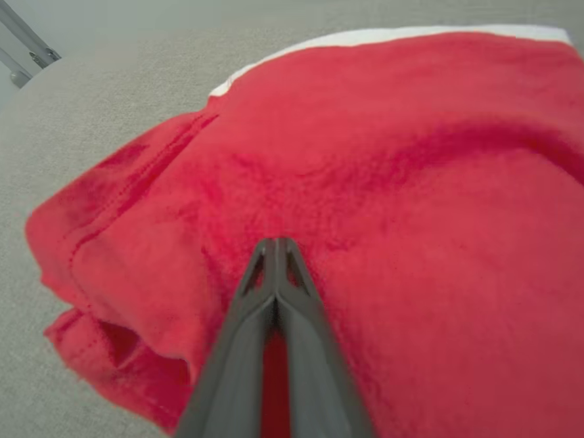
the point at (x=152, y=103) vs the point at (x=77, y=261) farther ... point at (x=152, y=103)
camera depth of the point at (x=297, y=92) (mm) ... 143
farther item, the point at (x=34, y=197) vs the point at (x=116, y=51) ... point at (x=116, y=51)
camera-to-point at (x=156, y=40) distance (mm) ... 354
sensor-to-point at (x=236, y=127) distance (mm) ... 135
